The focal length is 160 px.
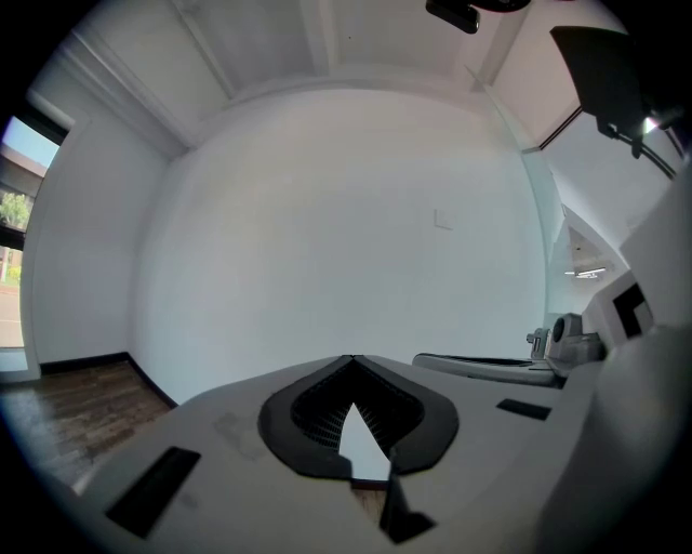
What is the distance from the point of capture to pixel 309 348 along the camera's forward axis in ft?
2.017

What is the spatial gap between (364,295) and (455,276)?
395mm

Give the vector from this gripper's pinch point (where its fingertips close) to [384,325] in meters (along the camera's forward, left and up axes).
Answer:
(0.500, -0.130, -0.139)

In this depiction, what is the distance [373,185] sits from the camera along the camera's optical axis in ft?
2.223

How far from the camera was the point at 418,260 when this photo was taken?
631 mm

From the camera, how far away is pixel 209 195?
748 millimetres

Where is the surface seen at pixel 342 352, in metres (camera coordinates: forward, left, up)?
(0.606, 0.025, -0.301)

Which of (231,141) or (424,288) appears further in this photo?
(231,141)

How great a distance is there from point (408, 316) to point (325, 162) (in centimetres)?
80.2

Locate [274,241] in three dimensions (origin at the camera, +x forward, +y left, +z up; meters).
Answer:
(0.676, 0.329, 0.149)

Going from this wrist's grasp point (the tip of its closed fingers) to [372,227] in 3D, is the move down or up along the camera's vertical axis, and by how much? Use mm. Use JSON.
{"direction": "up", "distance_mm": 251}

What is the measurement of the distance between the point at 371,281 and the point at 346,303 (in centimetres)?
12.8

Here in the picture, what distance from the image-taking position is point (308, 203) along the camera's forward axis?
68.6 cm

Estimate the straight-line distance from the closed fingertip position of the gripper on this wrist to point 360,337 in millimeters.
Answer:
534

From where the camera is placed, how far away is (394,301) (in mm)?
619

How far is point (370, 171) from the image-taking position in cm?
68.7

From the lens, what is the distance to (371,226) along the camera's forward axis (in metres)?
0.656

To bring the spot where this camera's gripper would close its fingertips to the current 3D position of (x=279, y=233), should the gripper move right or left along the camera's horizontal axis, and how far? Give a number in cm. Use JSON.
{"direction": "left", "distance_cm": 31.4}

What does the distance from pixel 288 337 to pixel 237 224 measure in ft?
1.960

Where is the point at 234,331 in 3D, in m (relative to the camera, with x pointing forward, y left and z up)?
(0.643, 0.529, -0.259)

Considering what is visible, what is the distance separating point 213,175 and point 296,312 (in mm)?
1028

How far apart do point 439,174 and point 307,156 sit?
67.1 centimetres

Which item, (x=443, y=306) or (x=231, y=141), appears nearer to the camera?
(x=443, y=306)

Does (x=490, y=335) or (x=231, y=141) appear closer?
(x=490, y=335)

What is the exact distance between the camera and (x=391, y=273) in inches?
24.86
